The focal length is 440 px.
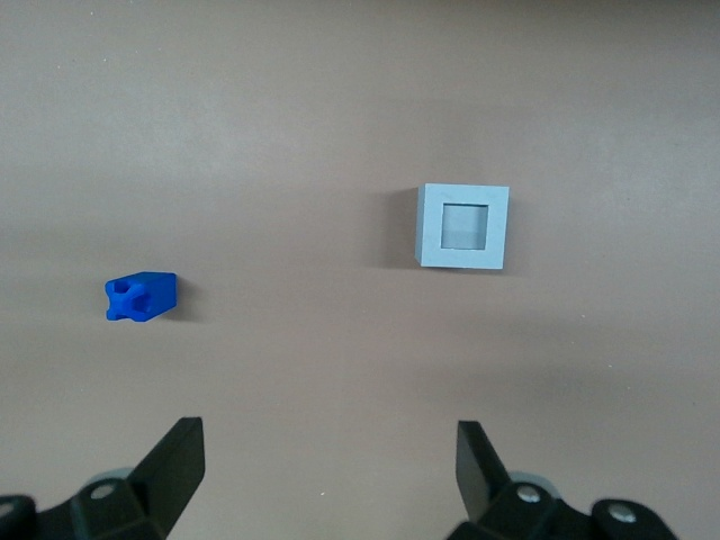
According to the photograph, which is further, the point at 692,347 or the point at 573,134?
the point at 692,347

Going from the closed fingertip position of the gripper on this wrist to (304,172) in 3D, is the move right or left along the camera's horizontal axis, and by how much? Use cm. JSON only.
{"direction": "left", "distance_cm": 6.7}

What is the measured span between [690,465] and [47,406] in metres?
0.891

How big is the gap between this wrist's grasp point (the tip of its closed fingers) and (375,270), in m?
0.410

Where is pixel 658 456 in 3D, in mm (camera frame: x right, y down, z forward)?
(407, 257, 595)

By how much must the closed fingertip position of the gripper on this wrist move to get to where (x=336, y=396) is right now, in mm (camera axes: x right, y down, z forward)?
(-28, 117, 431)

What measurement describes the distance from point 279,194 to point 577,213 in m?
0.379

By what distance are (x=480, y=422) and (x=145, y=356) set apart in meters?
0.463

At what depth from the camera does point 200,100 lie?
532 millimetres

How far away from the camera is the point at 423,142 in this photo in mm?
538

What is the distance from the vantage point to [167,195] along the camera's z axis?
54.9 cm

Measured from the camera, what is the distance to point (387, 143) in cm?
53.8

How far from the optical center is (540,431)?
59.1 cm

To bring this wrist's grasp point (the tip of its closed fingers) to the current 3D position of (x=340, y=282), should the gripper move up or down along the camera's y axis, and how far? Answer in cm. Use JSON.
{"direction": "up", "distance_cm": 3.7}

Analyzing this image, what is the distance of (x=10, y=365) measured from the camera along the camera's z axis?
58.2 centimetres

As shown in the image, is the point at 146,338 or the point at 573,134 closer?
the point at 573,134

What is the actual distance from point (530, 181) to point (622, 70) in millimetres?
172

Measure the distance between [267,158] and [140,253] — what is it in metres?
0.208

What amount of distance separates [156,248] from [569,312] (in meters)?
0.545

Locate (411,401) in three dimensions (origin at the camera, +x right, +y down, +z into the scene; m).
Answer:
(0.062, 0.177, 0.586)

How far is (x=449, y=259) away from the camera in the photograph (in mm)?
480

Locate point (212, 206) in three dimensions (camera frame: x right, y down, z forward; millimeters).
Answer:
(-195, -82, 551)

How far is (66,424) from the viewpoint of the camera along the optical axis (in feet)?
1.948

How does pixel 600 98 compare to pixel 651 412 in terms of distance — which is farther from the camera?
pixel 651 412

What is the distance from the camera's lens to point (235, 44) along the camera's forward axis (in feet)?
1.715
